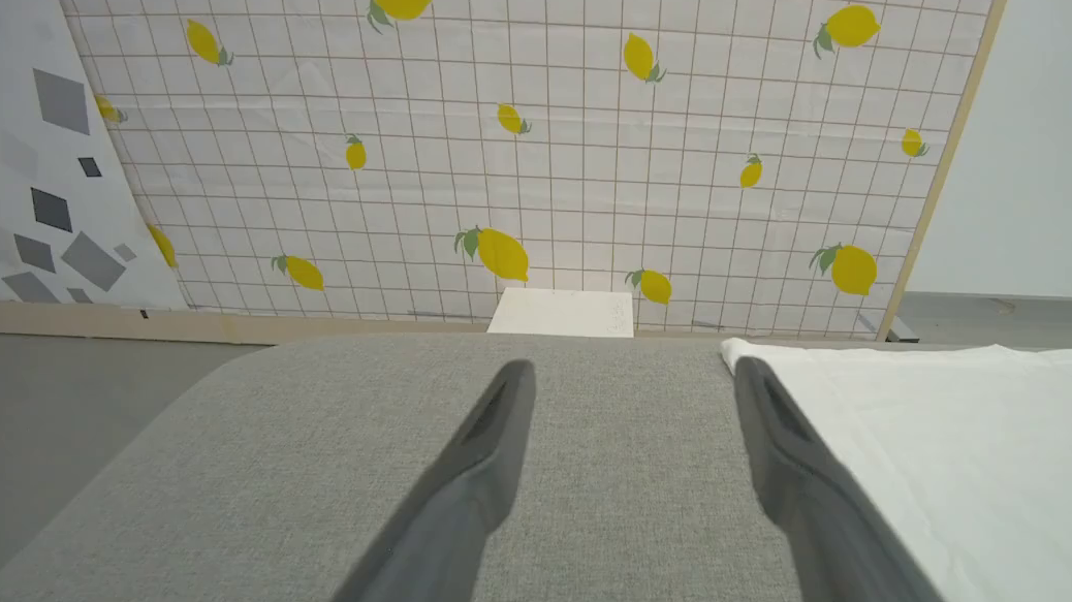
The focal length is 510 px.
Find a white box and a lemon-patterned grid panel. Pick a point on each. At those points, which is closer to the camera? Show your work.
White box: pixel (564, 313), depth ≈ 82.5 cm
Lemon-patterned grid panel: pixel (534, 140), depth ≈ 74.8 cm
Comparison: 74.8 < 82.5
Closer: lemon-patterned grid panel
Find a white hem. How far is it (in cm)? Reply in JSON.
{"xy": [1040, 481], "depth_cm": 25.1}
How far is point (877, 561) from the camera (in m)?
0.073
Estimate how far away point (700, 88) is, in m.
0.711
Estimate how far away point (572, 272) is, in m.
0.866
